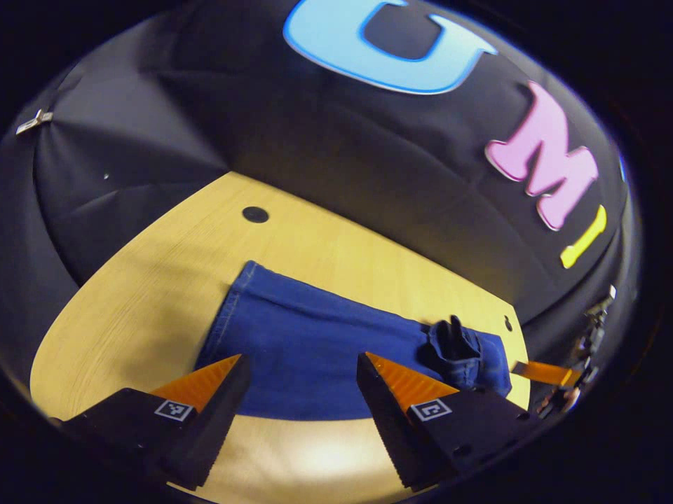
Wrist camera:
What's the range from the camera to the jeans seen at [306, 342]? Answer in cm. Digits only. 26.4
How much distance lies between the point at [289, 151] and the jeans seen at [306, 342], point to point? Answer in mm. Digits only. 379
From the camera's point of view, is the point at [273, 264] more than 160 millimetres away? Yep
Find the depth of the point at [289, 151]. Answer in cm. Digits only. 38.8
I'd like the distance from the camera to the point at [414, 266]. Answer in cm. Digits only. 51.2
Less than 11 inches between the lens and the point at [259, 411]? Yep
